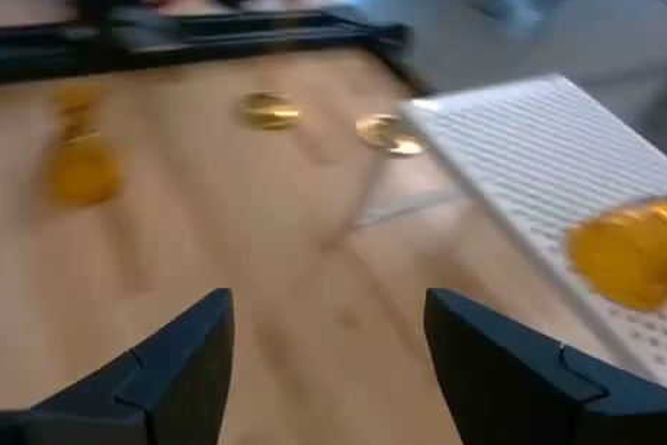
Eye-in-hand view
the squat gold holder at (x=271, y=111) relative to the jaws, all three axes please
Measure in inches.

1.5 inches left / 0.0 inches up / 17.6 inches forward

